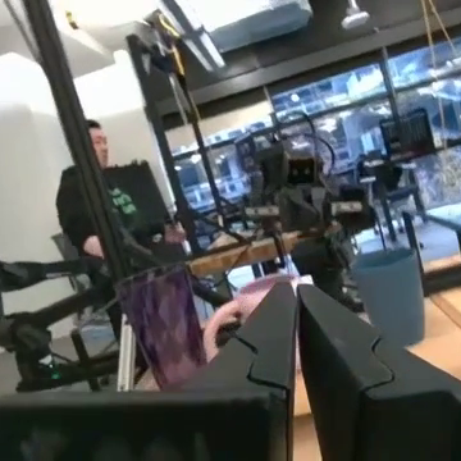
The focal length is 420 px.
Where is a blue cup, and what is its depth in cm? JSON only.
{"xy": [384, 269], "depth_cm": 45.8}
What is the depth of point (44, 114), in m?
3.783
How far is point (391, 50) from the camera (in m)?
4.231
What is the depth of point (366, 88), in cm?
431.4
